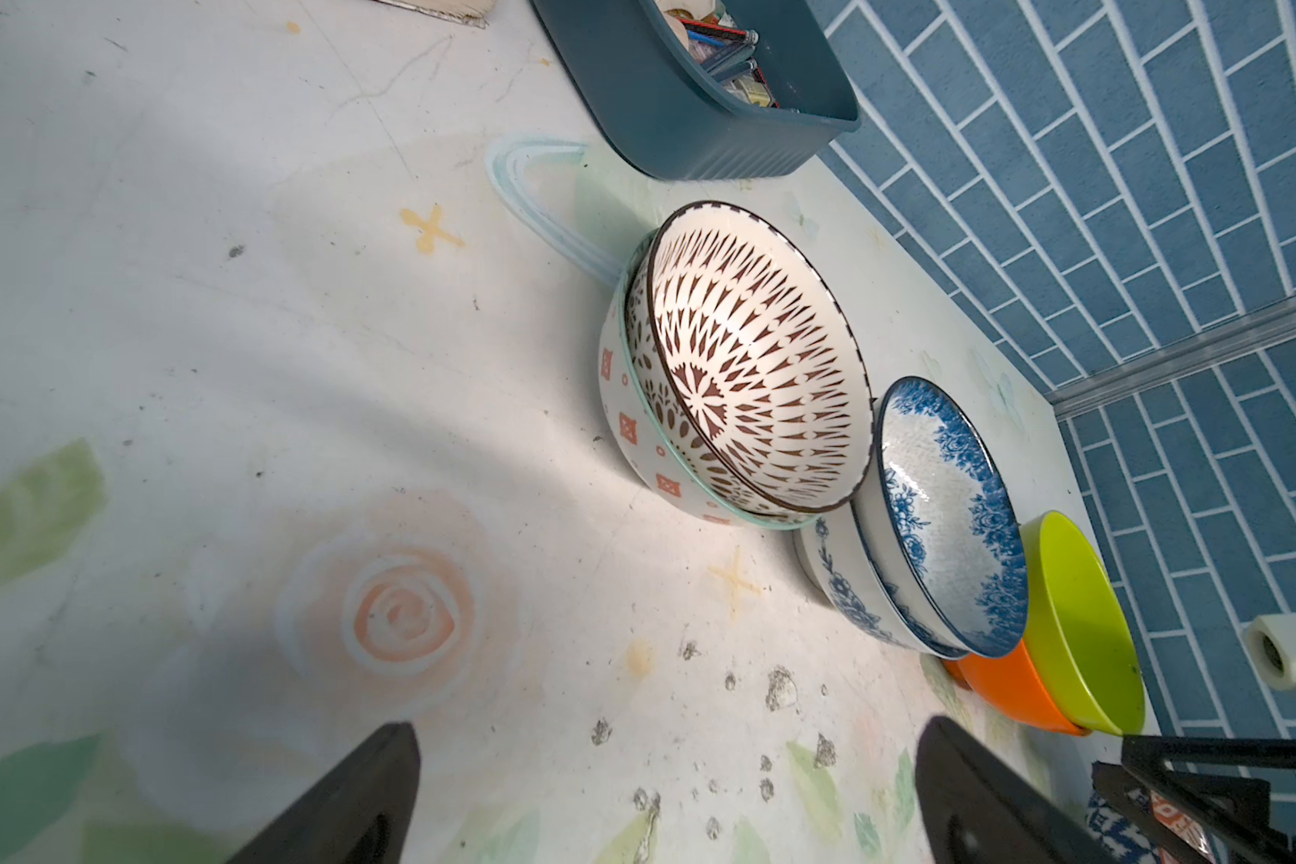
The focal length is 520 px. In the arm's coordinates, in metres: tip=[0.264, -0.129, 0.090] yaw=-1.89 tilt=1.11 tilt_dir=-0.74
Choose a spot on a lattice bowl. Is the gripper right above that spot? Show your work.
Lattice bowl: at (749, 365)
Spot straight below the gripper: (486, 727)
Gap right in the picture ≈ 0.092 m
Gap up in the picture ≈ 0.141 m
Picture right, in the arm's axes = (cos(yaw), sin(yaw)) = (cos(-1.89), sin(-1.89)) = (-0.314, -0.949)
Picture up, in the arm's axes = (-sin(yaw), cos(yaw)) = (0.949, -0.314)
Move = gap right × picture right + gap up × picture up = 0.092 × (-0.314, -0.949) + 0.141 × (0.949, -0.314) = (0.105, -0.132) m
Target = tip + move = (0.264, -0.129) + (0.105, -0.132) = (0.369, -0.261) m
Length of the move = √(0.105² + (-0.132)²) = 0.169 m
Lined up (within 0.02 m)? 0.169 ≥ 0.02, so no
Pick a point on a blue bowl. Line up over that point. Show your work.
Blue bowl: at (942, 516)
Spot straight below the gripper: (486, 727)
Gap right in the picture ≈ 0.221 m
Gap up in the picture ≈ 0.094 m
Picture right, in the arm's axes = (cos(yaw), sin(yaw)) = (cos(-1.89), sin(-1.89)) = (-0.314, -0.949)
Picture up, in the arm's axes = (-sin(yaw), cos(yaw)) = (0.949, -0.314)
Move = gap right × picture right + gap up × picture up = 0.221 × (-0.314, -0.949) + 0.094 × (0.949, -0.314) = (0.020, -0.239) m
Target = tip + move = (0.264, -0.129) + (0.020, -0.239) = (0.284, -0.368) m
Length of the move = √(0.020² + (-0.239)²) = 0.240 m
Lined up before the move (within 0.02 m)? 0.240 ≥ 0.02, so no
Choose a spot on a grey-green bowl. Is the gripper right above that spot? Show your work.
Grey-green bowl: at (628, 411)
Spot straight below the gripper: (486, 727)
Gap right in the picture ≈ 0.016 m
Gap up in the picture ≈ 0.085 m
Picture right, in the arm's axes = (cos(yaw), sin(yaw)) = (cos(-1.89), sin(-1.89)) = (-0.314, -0.949)
Picture up, in the arm's axes = (-sin(yaw), cos(yaw)) = (0.949, -0.314)
Move = gap right × picture right + gap up × picture up = 0.016 × (-0.314, -0.949) + 0.085 × (0.949, -0.314) = (0.076, -0.042) m
Target = tip + move = (0.264, -0.129) + (0.076, -0.042) = (0.340, -0.171) m
Length of the move = √(0.076² + (-0.042)²) = 0.087 m
Lined up (within 0.02 m)? 0.087 ≥ 0.02, so no
